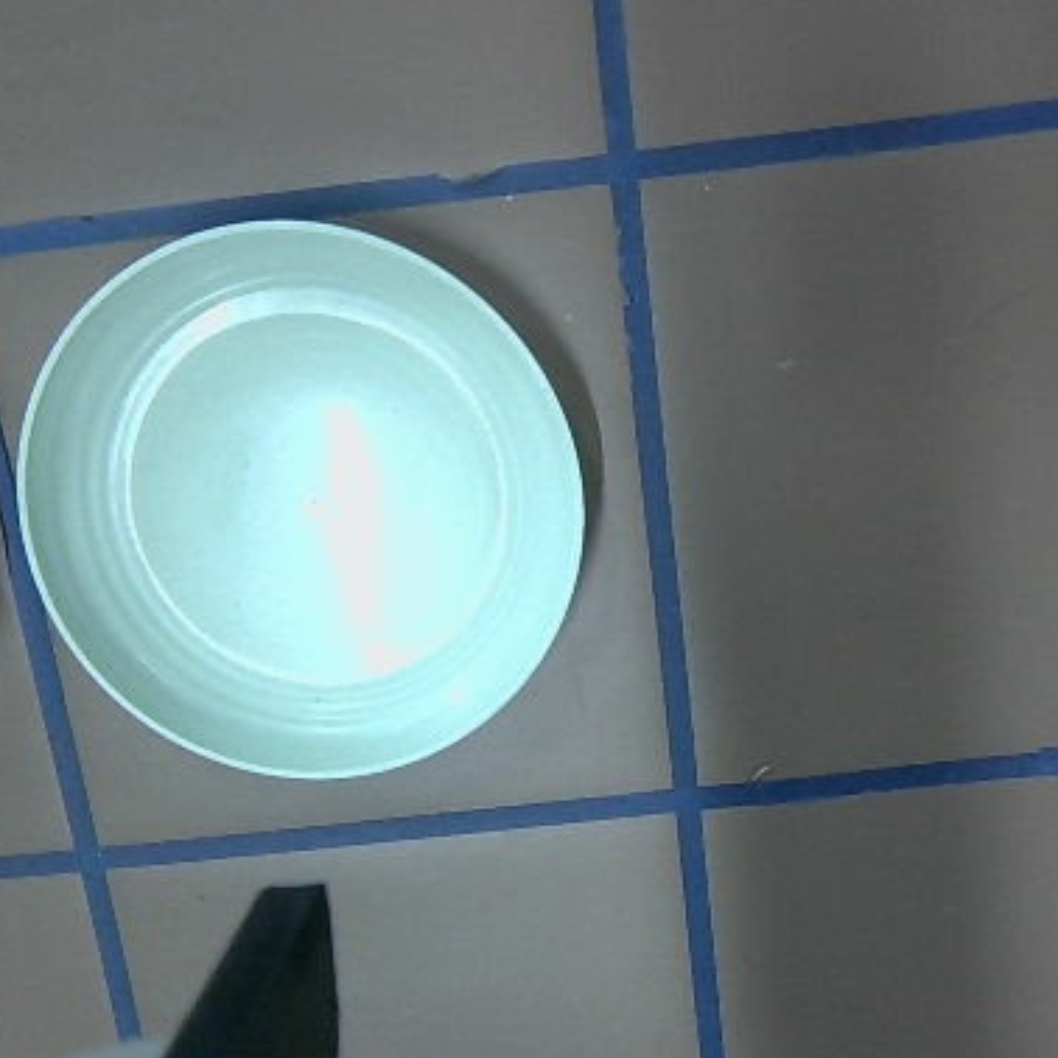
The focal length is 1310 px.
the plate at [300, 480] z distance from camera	0.473m
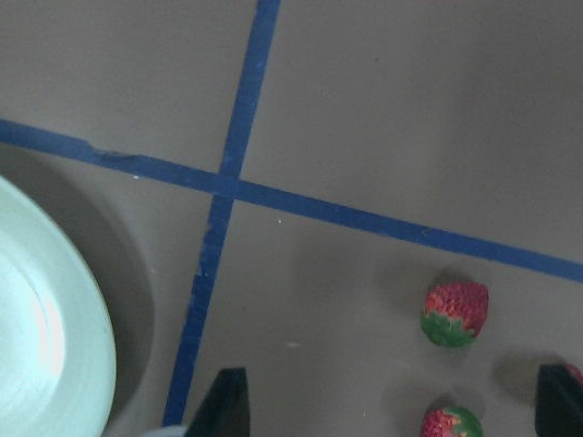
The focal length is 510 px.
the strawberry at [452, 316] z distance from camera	0.241m
